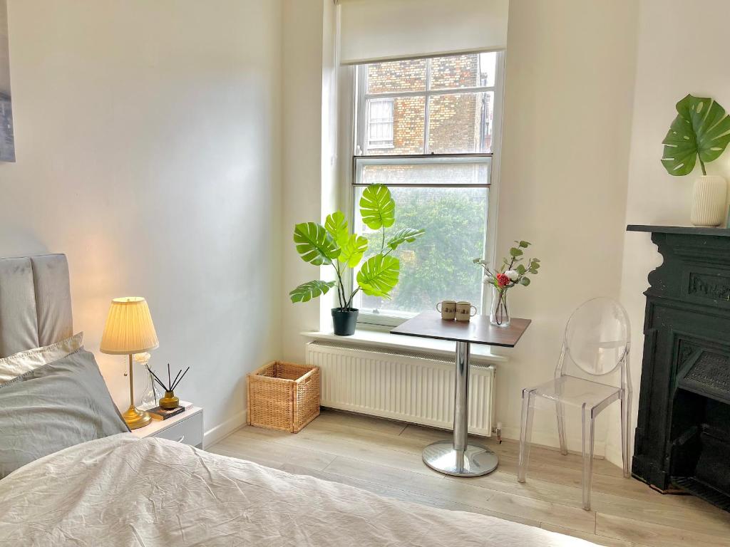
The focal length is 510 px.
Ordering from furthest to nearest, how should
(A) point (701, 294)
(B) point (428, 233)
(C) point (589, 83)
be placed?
1. (B) point (428, 233)
2. (C) point (589, 83)
3. (A) point (701, 294)

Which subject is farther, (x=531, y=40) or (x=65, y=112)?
(x=531, y=40)

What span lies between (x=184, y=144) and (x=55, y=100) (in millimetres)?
746

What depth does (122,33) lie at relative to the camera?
238cm

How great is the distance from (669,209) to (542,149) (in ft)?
2.55

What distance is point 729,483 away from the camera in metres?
2.56

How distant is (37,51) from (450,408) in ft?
9.41

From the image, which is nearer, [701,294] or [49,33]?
[49,33]

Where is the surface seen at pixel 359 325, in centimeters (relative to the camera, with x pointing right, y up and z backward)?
(-4, -39, -389)

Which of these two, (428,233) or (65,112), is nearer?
(65,112)

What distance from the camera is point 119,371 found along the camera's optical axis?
2494mm

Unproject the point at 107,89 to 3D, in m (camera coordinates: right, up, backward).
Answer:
(-1.17, 0.83, -2.33)

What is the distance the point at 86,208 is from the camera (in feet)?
7.45

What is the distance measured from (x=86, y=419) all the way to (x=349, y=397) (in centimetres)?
206

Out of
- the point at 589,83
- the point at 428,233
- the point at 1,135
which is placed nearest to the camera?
the point at 1,135

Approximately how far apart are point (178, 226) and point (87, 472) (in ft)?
4.94

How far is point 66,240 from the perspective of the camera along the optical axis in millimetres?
2189

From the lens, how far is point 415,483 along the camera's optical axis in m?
2.78

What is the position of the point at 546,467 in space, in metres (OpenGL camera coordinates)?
(1.05, -1.13, -2.99)

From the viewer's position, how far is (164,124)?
2.65 meters

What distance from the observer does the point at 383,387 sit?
3.53 m

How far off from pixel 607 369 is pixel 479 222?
1.23 metres

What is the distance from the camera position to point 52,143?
211 cm
